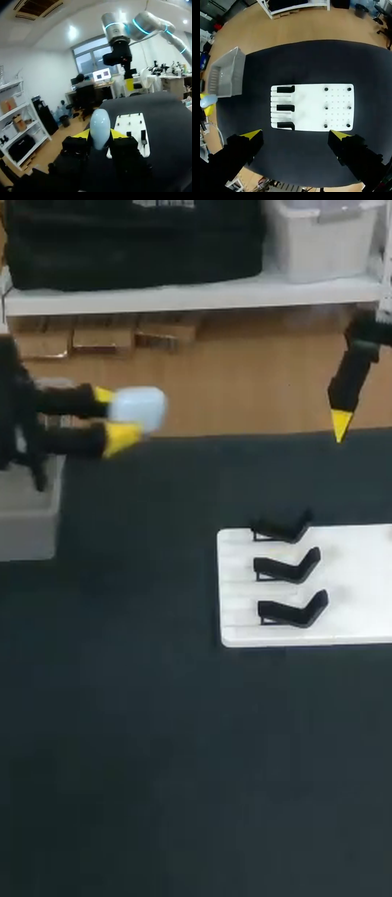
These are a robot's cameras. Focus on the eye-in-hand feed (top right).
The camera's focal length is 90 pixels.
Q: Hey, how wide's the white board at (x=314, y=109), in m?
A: 0.159 m
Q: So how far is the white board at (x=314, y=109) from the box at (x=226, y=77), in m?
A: 0.546 m
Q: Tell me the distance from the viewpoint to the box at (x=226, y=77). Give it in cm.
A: 41.7 cm
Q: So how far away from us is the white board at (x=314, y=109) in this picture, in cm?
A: 29.5 cm
